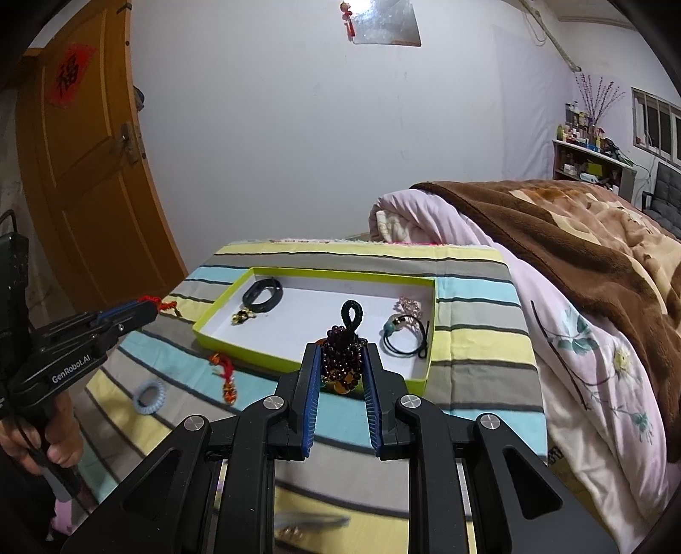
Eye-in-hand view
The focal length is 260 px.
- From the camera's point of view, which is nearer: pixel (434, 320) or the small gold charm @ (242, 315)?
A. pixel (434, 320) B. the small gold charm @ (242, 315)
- A.
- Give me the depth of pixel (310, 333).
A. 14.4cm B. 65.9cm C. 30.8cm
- C.
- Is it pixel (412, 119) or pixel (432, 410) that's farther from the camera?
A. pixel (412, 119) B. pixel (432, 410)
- A.
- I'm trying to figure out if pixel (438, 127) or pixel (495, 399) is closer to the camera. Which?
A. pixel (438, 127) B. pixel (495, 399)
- B.
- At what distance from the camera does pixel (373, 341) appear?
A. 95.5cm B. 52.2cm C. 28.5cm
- C.
